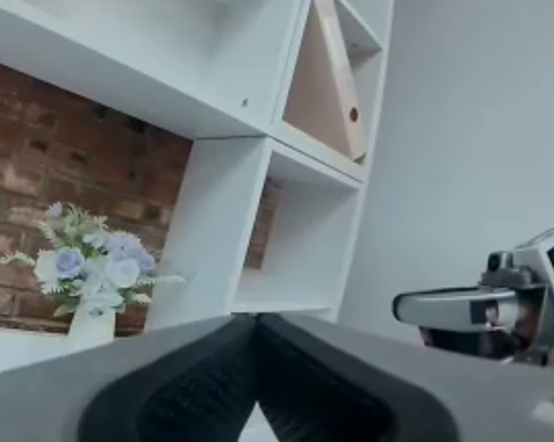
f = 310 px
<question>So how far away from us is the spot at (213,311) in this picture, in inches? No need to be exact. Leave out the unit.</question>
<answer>18</answer>
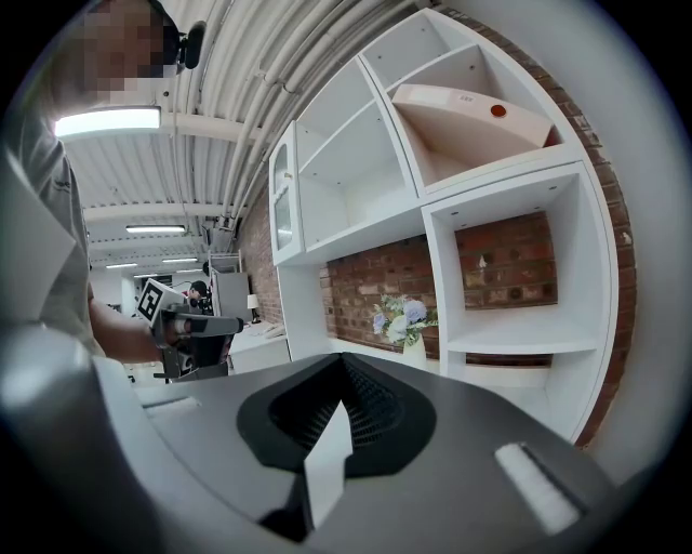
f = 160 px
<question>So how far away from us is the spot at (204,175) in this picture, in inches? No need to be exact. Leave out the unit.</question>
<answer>69</answer>
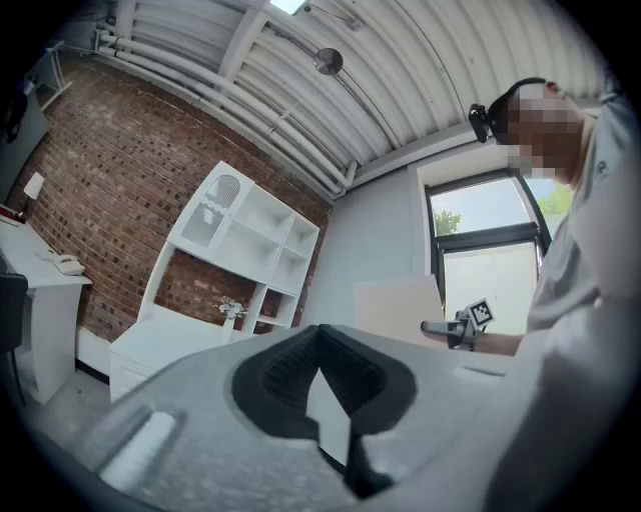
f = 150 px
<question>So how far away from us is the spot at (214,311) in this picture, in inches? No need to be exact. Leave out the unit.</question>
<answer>40</answer>
